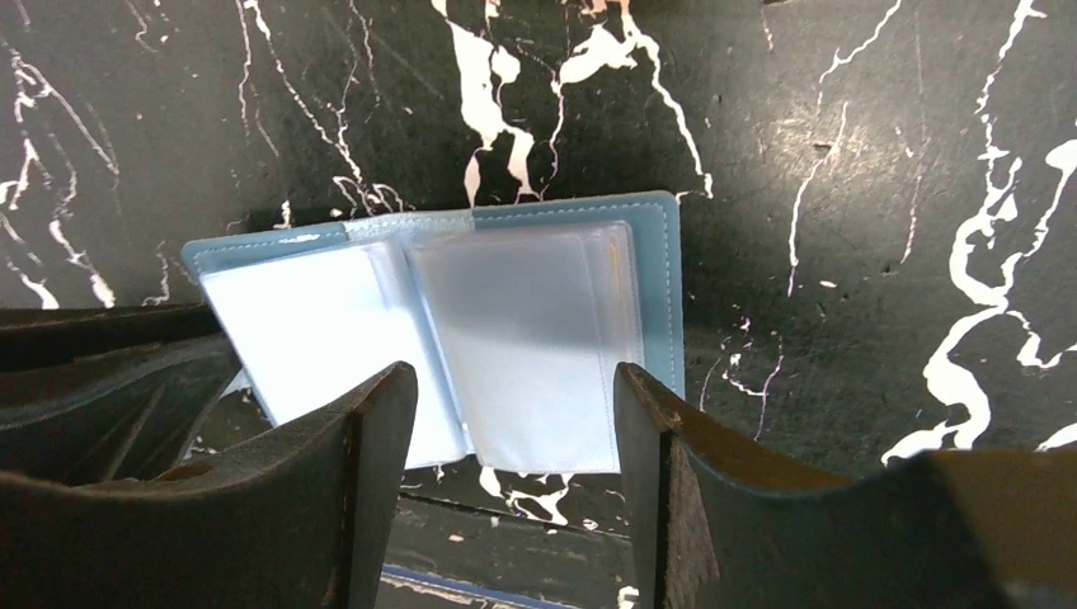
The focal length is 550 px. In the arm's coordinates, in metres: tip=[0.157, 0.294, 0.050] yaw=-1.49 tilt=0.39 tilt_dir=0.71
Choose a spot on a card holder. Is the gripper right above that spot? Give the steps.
Card holder: at (513, 297)
Where the gripper would land: (530, 328)
Offset right in the image ≈ -0.005 m
Offset up in the image ≈ 0.010 m
Image right, in the arm's axes = (cos(yaw), sin(yaw)) = (cos(-1.49), sin(-1.49)) = (0.081, -0.997)
Image up, in the arm's axes = (-sin(yaw), cos(yaw)) = (0.997, 0.081)
Move = offset right * image right + offset up * image up = -0.005 * (0.081, -0.997) + 0.010 * (0.997, 0.081) = (0.010, 0.006) m
Target = tip + move = (0.157, 0.294) + (0.010, 0.006) = (0.167, 0.300) m
Length of the move = sqrt(0.010^2 + 0.006^2) = 0.012 m
Lined up (within 0.02 m)? 0.012 < 0.02, so yes
